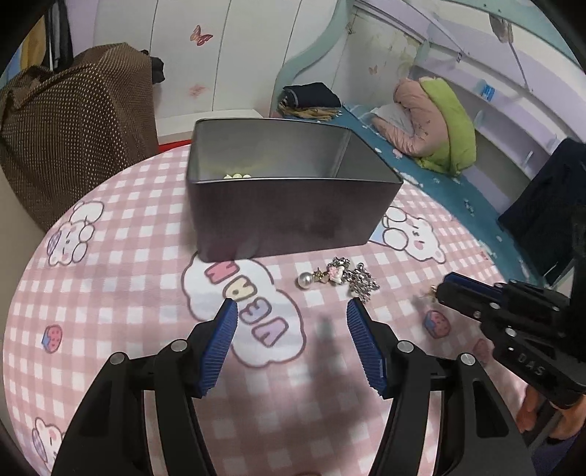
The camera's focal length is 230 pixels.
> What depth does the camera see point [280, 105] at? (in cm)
120.7cm from the camera.
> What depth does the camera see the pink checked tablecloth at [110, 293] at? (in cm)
11.8cm from the camera.
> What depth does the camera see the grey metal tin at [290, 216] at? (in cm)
14.1cm from the camera.
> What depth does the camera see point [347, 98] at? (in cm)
144.5cm from the camera.
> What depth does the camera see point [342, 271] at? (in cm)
17.1cm from the camera.
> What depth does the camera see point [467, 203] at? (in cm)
102.8cm from the camera.
